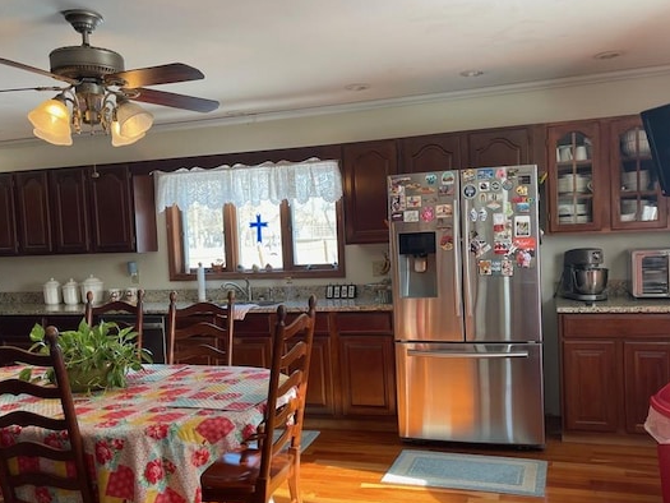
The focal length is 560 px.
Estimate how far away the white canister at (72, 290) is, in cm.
488.7
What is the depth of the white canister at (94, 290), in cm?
488.3
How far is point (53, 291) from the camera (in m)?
4.93
